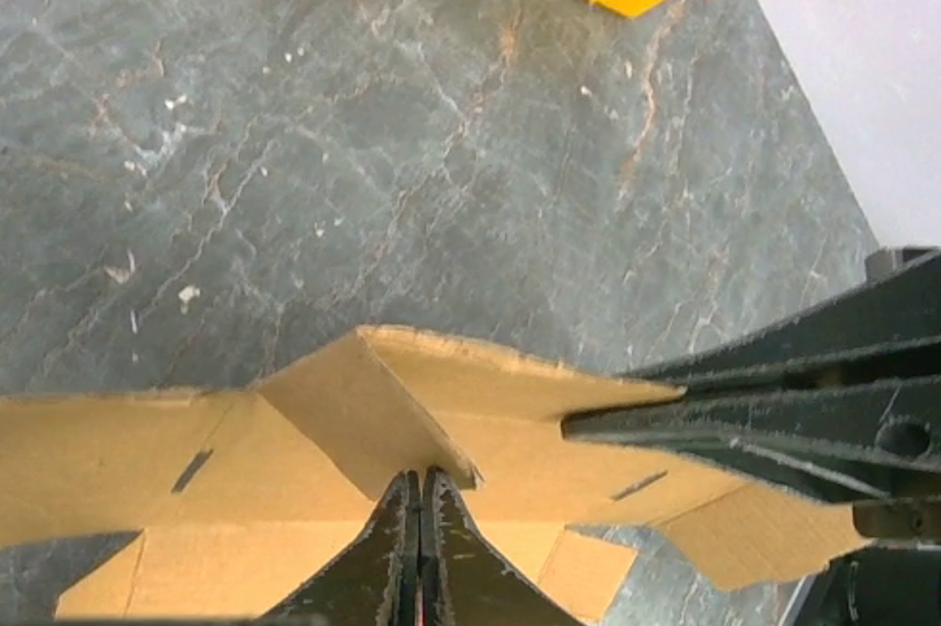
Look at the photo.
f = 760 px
Could you tell me how far to the left or right the cardboard near (x=246, y=486) is from the fingers? Measure in m. No need to be exact. Answer in a sentence.
=> The left-right offset of the cardboard near (x=246, y=486) with respect to the end effector is 0.05 meters left.
Measured only along the gripper's pointing direction, how far away from the fingertips is the cardboard near (x=246, y=486)? Measure in m. No need to be exact. Answer in a sentence.
=> Only counting the approach direction, the cardboard near (x=246, y=486) is forward of the fingertip plane by 0.05 meters.
